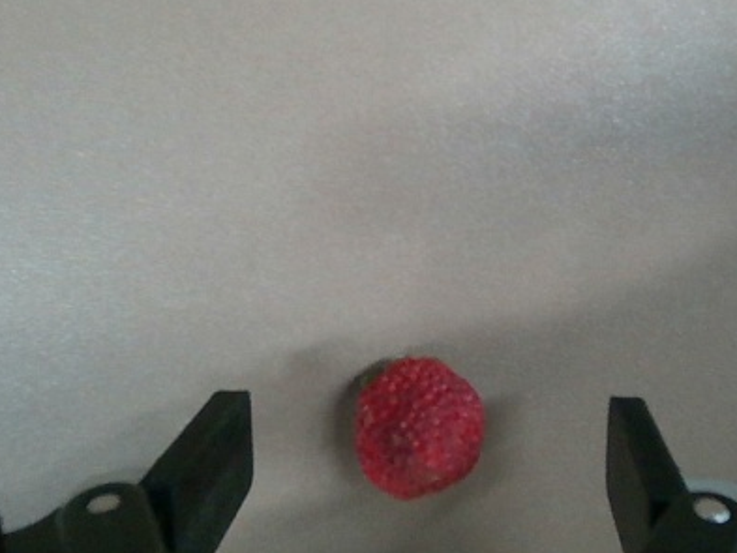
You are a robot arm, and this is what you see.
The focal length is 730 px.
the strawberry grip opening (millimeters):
29
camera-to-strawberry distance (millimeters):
163
